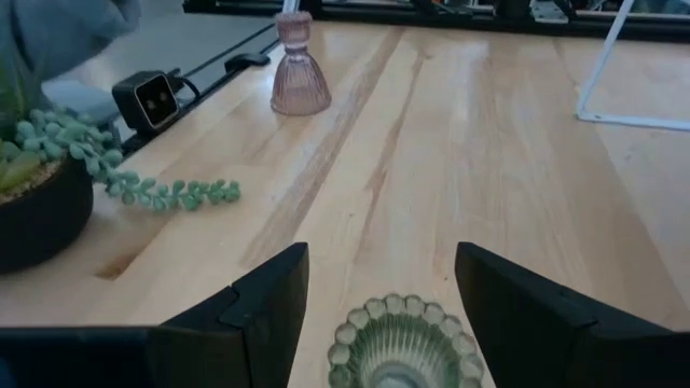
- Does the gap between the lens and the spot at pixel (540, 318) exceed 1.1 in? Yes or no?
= yes
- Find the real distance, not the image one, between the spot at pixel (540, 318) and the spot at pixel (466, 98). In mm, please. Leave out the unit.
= 372
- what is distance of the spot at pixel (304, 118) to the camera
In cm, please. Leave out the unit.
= 36.8
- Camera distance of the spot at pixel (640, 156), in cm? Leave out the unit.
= 30.4
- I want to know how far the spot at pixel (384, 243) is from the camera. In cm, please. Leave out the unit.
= 23.3
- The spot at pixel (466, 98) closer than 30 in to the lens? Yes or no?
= yes
